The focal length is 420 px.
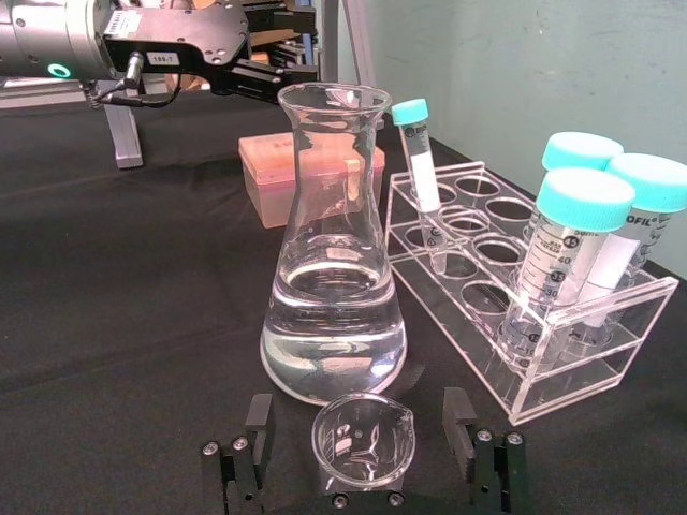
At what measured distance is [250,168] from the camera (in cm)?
36.2

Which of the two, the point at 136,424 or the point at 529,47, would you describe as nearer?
the point at 136,424

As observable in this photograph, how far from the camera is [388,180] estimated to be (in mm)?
462

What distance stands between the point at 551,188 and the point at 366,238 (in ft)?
0.264

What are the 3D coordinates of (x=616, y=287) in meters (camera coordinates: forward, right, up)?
(0.202, 0.132, -0.014)

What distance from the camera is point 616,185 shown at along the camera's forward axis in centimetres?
16.7

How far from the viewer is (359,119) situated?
0.501 ft

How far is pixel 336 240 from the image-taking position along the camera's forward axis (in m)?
0.193

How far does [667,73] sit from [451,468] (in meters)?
0.691

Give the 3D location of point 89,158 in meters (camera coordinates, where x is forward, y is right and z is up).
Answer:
(0.487, -0.293, 0.117)

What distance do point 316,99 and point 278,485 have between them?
171 mm

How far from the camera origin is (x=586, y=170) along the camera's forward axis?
178 millimetres

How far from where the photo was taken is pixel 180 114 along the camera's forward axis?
2.025ft

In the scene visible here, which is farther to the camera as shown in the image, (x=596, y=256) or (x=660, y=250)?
(x=660, y=250)

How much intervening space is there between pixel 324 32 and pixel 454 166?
413 millimetres

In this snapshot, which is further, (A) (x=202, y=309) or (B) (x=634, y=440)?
(A) (x=202, y=309)

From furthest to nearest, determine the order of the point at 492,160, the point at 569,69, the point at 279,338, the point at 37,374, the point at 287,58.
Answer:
the point at 287,58 > the point at 492,160 > the point at 569,69 > the point at 37,374 > the point at 279,338

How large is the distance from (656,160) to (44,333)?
1.145ft

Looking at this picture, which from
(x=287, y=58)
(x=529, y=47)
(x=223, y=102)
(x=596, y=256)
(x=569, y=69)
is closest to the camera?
(x=596, y=256)

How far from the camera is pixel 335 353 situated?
0.205 meters

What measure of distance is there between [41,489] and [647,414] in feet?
0.989

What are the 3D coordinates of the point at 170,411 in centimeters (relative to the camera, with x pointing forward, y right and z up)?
(22.0, -9.0, -8.0)

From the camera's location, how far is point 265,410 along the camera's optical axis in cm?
14.5
